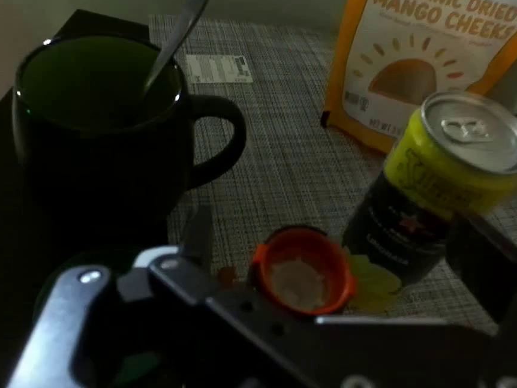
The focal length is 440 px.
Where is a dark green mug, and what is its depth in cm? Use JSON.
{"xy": [103, 140], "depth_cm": 21.5}
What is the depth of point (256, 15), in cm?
56.6
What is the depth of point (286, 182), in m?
0.352
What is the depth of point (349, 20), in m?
0.338
